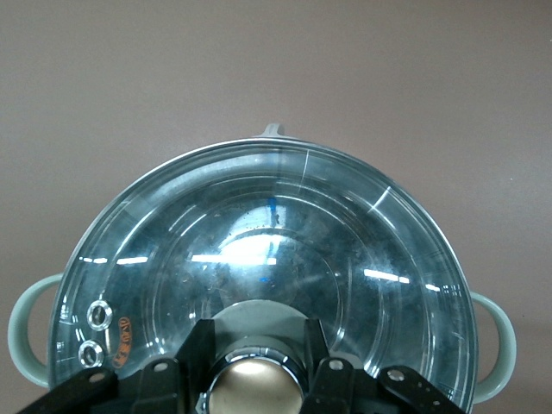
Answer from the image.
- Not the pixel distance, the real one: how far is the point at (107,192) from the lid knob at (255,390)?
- 267mm
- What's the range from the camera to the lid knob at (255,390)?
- 130mm
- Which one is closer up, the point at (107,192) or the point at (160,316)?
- the point at (160,316)
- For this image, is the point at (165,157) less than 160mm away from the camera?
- no
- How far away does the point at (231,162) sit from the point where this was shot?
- 184mm
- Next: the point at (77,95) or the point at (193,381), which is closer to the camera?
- the point at (193,381)
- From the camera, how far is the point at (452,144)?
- 330mm
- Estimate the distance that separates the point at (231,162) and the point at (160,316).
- 101mm
